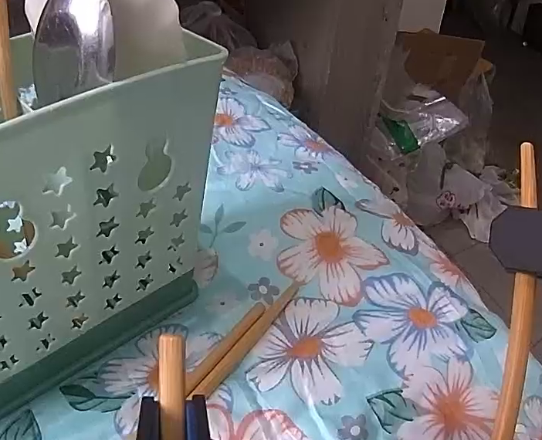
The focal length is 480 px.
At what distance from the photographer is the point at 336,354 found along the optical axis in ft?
0.78

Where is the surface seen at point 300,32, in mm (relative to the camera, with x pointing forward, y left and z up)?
(709, -57, 295)

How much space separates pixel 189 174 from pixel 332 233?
124 mm

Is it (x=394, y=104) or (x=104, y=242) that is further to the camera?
(x=394, y=104)

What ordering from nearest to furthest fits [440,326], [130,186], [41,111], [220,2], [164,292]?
[41,111] < [130,186] < [164,292] < [440,326] < [220,2]

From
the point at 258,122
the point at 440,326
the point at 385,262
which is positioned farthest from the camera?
the point at 258,122

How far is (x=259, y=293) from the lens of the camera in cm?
26.3

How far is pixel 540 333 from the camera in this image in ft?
3.43

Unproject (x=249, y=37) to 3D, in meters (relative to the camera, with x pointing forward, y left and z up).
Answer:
(0.758, 0.024, 0.308)

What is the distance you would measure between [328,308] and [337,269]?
2.8cm

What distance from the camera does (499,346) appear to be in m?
0.26

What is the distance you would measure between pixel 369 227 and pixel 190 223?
5.35 inches

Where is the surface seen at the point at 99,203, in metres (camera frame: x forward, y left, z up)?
(0.164, 0.062, 0.007)

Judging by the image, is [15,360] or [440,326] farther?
[440,326]

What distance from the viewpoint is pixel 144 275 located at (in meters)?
0.22

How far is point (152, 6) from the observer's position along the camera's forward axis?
13.8 centimetres

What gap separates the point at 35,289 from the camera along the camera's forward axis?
0.539ft

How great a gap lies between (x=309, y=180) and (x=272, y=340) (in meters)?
0.14

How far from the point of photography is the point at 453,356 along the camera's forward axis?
0.819ft

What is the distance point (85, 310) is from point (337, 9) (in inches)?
22.86

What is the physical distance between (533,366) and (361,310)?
0.410 ft

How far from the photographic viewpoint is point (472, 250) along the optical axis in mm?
1171

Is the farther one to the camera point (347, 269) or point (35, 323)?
point (347, 269)
